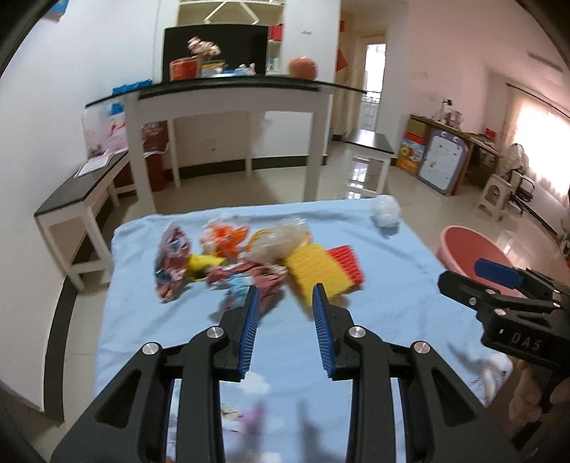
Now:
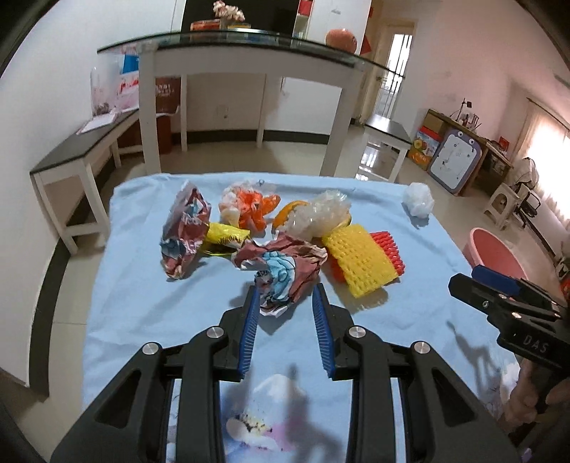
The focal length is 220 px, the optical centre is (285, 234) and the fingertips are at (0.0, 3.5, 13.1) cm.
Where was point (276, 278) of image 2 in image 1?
[237, 293]
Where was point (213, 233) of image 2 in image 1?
[194, 263]
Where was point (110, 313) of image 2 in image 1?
[117, 330]
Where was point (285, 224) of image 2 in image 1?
[251, 250]
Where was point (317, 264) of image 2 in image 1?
[275, 280]
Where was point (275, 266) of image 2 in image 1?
[234, 284]
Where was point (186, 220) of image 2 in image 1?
[170, 255]
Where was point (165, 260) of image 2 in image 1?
[158, 287]
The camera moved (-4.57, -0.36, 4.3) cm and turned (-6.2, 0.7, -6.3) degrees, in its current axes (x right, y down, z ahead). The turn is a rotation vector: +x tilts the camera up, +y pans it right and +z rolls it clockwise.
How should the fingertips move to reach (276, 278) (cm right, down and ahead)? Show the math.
Match in image 1: (237, 293)
Lens distortion: small
With the camera's turn undone = (237, 293) rotated by (6.2, -0.7, 6.3) degrees = (230, 263)
Shift in x = 230 - 276 = -46 px
Pixels from centre = 230 - 285 = -55 px
Depth = (focal length * move right - pixels from centre * move ahead) / shift = (220 * (-4.57) - (-55) * 4.3) / (-46) = (-1005.4 - (-236.5)) / (-46) = -768.9 / (-46) = 16.7 cm
Right of the camera = (x - centre x) * depth / focal length = (276 - 285) * 16.7 / 220 = -0.7 cm
Down from the camera = (y - centre y) * depth / focal length = (278 - 234) * 16.7 / 220 = 3.3 cm
From the fingertips = (right, down, depth) - fingertips = (-0.7, 3.3, 16.7) - (0.0, 3.5, 13.1) = (-0.7, -0.2, 3.6) cm
Between the fingers? no
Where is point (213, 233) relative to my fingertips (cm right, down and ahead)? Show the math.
Match in image 1: (194, 263)
Lens distortion: too large to triangulate
Depth ~ 21.7 cm
Right of the camera ~ -7.4 cm
Down from the camera ~ -0.1 cm
From the fingertips = (right, down, depth) - fingertips = (-7.4, -0.1, 21.7) - (0.0, 3.5, 13.1) = (-7.4, -3.6, 8.6) cm
Between the fingers? no
